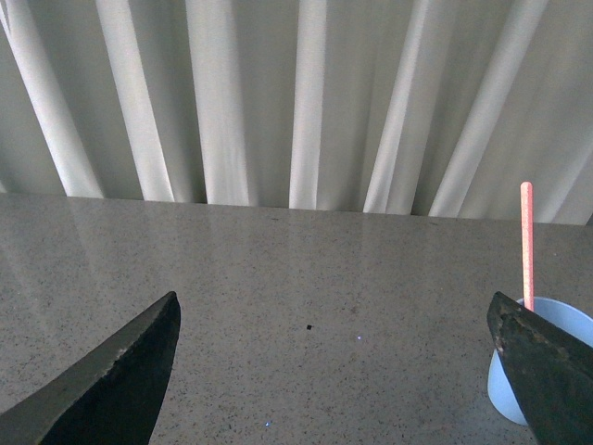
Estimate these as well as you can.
- larger camera distance the spot at column 333, row 105 or the spot at column 149, row 311: The spot at column 333, row 105.
- depth of the spot at column 308, row 280: 50.8cm.
- depth of the spot at column 409, row 157: 60.1cm.
